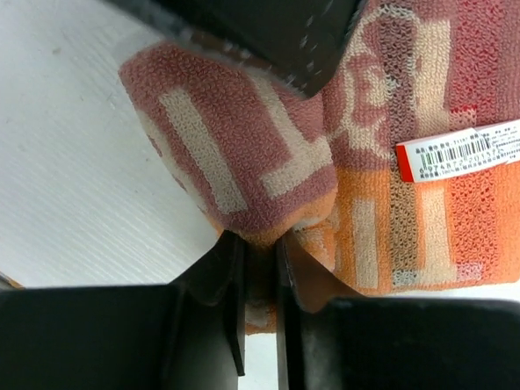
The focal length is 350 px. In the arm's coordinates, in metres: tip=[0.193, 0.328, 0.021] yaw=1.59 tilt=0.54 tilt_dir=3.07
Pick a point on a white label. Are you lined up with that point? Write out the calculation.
White label: at (469, 150)
Going straight down, the gripper lands at: (261, 228)
Error right in the image ~ 0.076 m
Error up in the image ~ 0.038 m
Image right, in the arm's axes = (cos(yaw), sin(yaw)) = (cos(1.59), sin(1.59)) = (-0.019, 1.000)
Image up, in the arm's axes = (-sin(yaw), cos(yaw)) = (-1.000, -0.019)
Move = error right * image right + error up * image up = 0.076 * (-0.019, 1.000) + 0.038 * (-1.000, -0.019) = (-0.039, 0.075) m
Goal = tip + move = (0.193, 0.328) + (-0.039, 0.075) = (0.154, 0.403) m
Distance to move = sqrt((-0.039)**2 + 0.075**2) = 0.085 m
Lined up (within 0.02 m)? 0.085 >= 0.02, so no
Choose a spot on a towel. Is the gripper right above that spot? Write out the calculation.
Towel: at (442, 55)
Going straight down, the gripper lands at: (261, 228)
Error right in the image ~ 0.063 m
Error up in the image ~ 0.070 m
Image right, in the arm's axes = (cos(yaw), sin(yaw)) = (cos(1.59), sin(1.59)) = (-0.019, 1.000)
Image up, in the arm's axes = (-sin(yaw), cos(yaw)) = (-1.000, -0.019)
Move = error right * image right + error up * image up = 0.063 * (-0.019, 1.000) + 0.070 * (-1.000, -0.019) = (-0.071, 0.062) m
Goal = tip + move = (0.193, 0.328) + (-0.071, 0.062) = (0.122, 0.390) m
Distance to move = sqrt((-0.071)**2 + 0.062**2) = 0.094 m
Lined up (within 0.02 m)? 0.094 >= 0.02, so no
